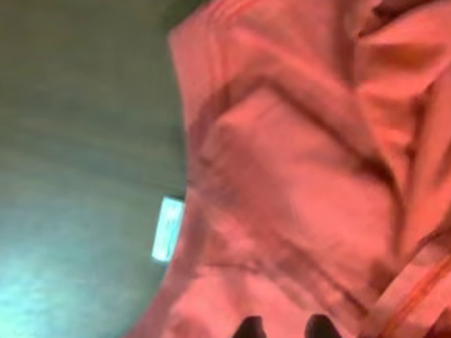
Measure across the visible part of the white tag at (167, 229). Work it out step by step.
Actual size ≈ 3.5 cm
Edges: (161, 262), (174, 199)
Size in the image = sqrt((174 - 161)^2 + (262 - 199)^2) = 64 px
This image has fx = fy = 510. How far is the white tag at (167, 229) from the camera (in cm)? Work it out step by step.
Depth = focal length * actual size / size in the image = 510 * 3.5 / 64 = 27.9 cm
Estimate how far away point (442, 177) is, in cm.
21.7
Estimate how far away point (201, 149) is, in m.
0.246
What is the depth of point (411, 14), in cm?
21.2
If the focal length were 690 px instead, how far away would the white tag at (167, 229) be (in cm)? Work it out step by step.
Depth = focal length * actual size / size in the image = 690 * 3.5 / 64 = 37.7 cm
